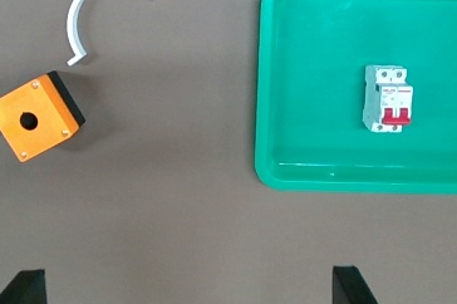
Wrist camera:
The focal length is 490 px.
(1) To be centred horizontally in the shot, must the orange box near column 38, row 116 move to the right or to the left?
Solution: right
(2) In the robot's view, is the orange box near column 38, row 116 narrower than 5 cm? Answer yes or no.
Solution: No.
